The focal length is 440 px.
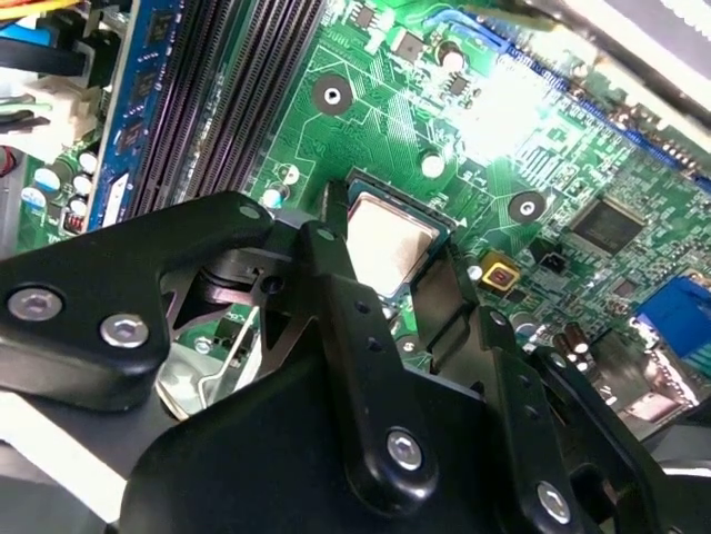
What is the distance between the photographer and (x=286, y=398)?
0.227 feet

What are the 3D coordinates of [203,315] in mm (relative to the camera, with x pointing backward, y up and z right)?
(-107, -12, -37)

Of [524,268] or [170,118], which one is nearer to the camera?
[170,118]

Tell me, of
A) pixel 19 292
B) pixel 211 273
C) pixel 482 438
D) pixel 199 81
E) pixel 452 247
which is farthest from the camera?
pixel 452 247

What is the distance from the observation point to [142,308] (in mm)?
69

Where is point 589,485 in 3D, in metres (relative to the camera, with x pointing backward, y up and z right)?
(-0.101, -0.051, 0.055)

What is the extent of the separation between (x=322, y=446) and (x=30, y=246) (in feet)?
0.524

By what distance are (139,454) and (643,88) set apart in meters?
0.088

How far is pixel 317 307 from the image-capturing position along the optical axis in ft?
0.294

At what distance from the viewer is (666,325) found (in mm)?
161

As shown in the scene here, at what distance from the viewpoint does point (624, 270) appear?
16.3 cm

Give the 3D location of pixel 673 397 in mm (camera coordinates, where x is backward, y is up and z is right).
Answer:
(-156, -48, 115)

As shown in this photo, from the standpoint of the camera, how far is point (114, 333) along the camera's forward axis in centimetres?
6.4

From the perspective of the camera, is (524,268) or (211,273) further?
(524,268)

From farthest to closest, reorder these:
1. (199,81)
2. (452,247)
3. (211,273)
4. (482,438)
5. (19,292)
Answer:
(452,247)
(199,81)
(211,273)
(482,438)
(19,292)

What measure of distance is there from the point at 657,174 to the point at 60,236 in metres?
0.210

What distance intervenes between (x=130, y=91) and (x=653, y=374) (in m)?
0.196

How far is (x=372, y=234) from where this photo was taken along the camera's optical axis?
0.151 m

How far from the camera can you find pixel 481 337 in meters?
0.113

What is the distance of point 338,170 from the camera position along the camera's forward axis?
0.146 meters

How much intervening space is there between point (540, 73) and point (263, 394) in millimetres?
110

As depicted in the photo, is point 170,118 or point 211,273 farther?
point 170,118

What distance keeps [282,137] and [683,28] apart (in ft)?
0.347
